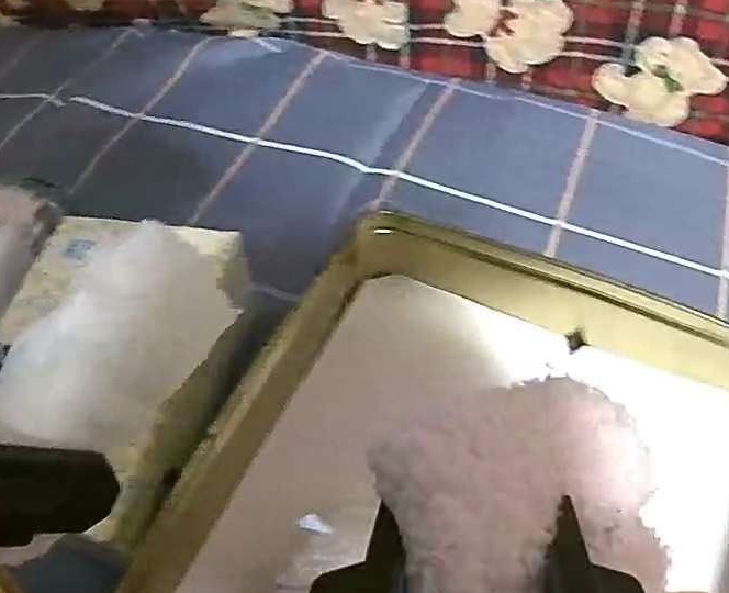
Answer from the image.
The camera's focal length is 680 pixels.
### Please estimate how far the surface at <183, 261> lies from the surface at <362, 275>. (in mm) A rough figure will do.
160 millimeters

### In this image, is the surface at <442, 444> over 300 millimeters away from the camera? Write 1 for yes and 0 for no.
0

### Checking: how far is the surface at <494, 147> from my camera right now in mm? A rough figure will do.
372 millimeters

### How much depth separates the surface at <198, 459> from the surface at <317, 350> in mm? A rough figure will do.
67 millimeters

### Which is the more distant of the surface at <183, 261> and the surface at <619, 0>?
The surface at <619, 0>

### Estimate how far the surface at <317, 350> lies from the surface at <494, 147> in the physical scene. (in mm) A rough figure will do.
169 millimeters

